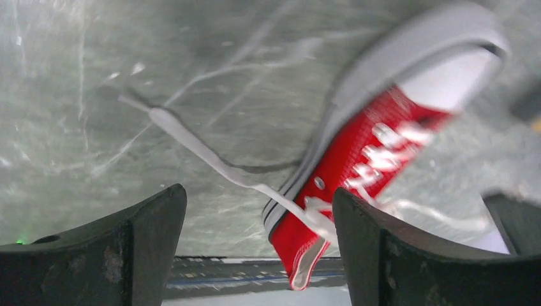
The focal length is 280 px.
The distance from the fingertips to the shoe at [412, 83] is 101 mm.
